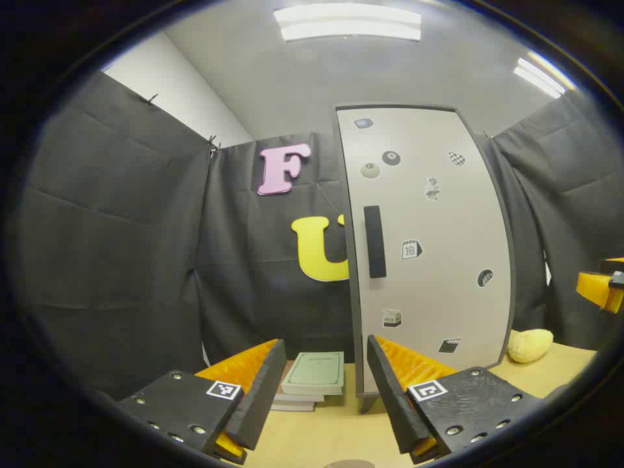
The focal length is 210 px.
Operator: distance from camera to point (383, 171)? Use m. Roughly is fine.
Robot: Approx. 0.42 m
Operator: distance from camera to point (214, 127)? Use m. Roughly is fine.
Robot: Approx. 1.83 m
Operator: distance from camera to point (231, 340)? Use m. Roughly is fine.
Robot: Approx. 0.85 m
